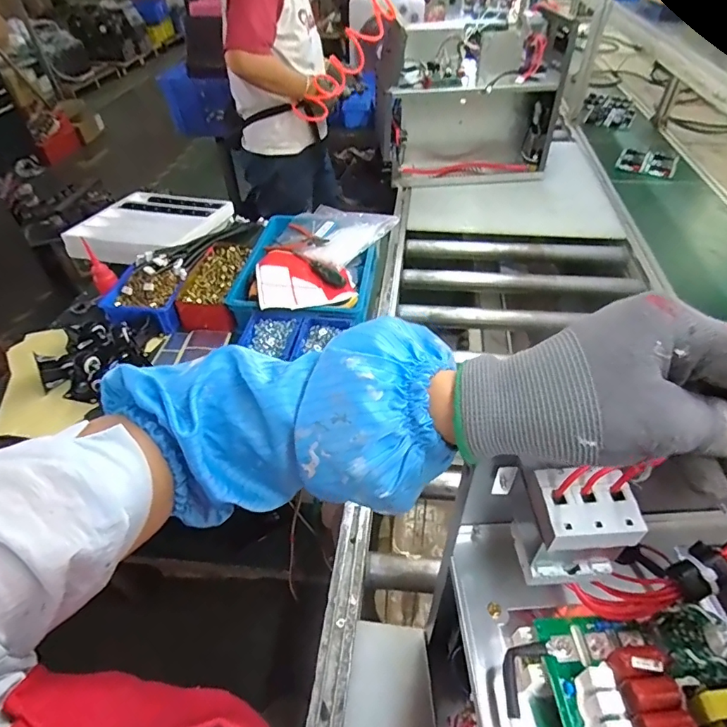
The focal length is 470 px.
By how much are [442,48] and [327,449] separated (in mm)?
1532

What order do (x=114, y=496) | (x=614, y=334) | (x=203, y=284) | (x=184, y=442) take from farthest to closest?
(x=203, y=284), (x=184, y=442), (x=114, y=496), (x=614, y=334)

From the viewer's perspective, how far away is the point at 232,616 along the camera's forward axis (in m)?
1.202

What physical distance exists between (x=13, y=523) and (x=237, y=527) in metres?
0.996

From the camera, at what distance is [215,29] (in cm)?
160.3

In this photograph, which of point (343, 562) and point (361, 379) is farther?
point (343, 562)

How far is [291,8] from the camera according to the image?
127.4 centimetres

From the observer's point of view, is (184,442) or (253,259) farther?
(253,259)

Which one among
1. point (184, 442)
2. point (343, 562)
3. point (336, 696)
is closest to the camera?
point (184, 442)

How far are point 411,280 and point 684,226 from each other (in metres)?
1.007

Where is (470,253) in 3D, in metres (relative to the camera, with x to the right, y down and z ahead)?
(0.299, -0.309, 1.313)

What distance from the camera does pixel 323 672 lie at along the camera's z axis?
1.889 feet

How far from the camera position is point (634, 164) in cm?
160.2

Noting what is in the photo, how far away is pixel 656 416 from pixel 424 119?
5.188ft

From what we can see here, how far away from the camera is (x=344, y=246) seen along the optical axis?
1083 mm

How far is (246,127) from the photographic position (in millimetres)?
1470

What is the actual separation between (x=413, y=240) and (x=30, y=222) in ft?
5.424

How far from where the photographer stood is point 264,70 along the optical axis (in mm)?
1271

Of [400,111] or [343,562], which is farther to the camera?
[400,111]

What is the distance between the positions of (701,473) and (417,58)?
1535 millimetres

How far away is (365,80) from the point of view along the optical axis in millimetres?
1673

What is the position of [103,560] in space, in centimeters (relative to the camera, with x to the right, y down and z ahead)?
(-12.2, 9.2, 22.2)

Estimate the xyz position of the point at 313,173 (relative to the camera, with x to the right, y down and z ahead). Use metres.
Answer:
(-0.176, -0.663, 1.646)
